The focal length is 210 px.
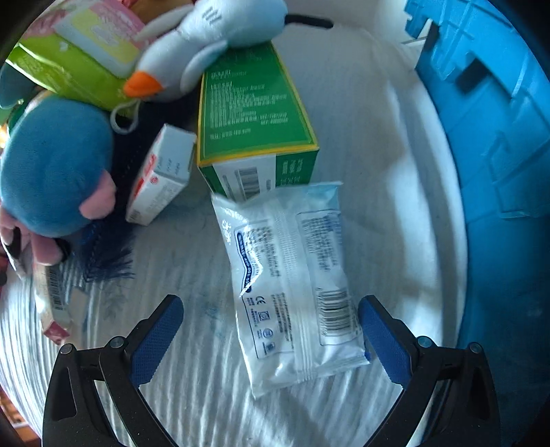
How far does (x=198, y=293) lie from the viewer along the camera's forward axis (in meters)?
0.115

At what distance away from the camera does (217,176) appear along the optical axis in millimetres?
91

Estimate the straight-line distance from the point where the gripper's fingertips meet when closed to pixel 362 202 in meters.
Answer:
0.083

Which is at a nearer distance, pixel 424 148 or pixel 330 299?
pixel 330 299

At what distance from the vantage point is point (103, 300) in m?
0.109

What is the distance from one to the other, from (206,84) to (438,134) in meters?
0.215

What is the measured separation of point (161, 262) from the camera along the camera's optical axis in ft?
0.390

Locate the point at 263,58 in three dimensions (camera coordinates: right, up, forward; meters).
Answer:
(-0.005, 0.116, 0.104)

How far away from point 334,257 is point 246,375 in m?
0.083

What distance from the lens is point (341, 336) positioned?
0.096m

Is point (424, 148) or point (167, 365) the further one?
point (424, 148)

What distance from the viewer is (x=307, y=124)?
8.7cm

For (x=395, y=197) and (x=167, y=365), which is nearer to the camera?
(x=167, y=365)

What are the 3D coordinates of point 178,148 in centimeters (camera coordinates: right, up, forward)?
(-3.9, 3.6, 7.8)

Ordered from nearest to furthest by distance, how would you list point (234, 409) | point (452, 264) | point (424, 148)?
1. point (234, 409)
2. point (452, 264)
3. point (424, 148)

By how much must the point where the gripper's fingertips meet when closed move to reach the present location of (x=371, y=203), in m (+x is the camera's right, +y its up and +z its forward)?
(0.067, 0.058, 0.002)

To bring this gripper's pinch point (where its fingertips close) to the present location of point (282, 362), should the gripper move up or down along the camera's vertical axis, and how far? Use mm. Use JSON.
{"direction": "down", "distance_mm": 33}

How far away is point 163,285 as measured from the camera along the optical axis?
0.377 ft

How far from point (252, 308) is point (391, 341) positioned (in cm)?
6.7

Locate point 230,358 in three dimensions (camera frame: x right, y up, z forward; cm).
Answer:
(-2.3, -7.1, 10.5)

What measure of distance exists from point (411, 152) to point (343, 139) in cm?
6.4

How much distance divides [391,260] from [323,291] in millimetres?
59

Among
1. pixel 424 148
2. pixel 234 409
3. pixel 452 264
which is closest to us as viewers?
pixel 234 409

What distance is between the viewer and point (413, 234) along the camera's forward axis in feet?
0.407

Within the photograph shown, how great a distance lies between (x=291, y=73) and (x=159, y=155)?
178 millimetres

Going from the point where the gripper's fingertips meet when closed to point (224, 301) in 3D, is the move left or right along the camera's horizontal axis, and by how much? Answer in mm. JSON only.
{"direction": "left", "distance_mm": 28}

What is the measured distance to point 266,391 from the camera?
3.91 inches
